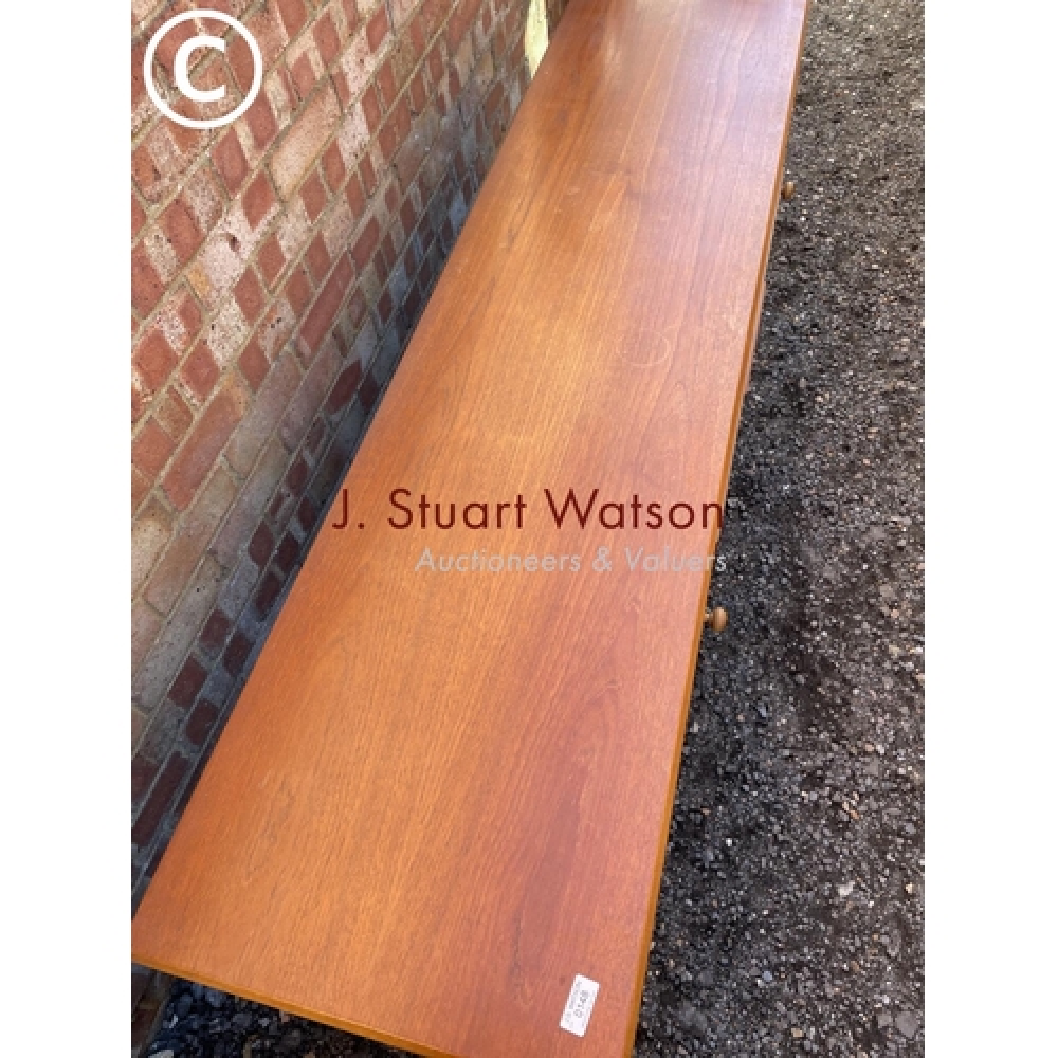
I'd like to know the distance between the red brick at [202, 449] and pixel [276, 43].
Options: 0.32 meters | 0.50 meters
0.50 meters
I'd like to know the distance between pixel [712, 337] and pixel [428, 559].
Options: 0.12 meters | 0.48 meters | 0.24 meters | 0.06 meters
0.48 meters
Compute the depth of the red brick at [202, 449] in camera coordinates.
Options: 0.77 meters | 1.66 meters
1.66 meters
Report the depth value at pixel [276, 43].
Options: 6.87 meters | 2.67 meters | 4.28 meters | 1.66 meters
1.66 meters
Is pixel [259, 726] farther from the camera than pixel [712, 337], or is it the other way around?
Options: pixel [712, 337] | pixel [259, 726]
pixel [712, 337]
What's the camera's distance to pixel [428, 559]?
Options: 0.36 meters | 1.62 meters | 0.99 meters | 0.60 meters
1.62 meters
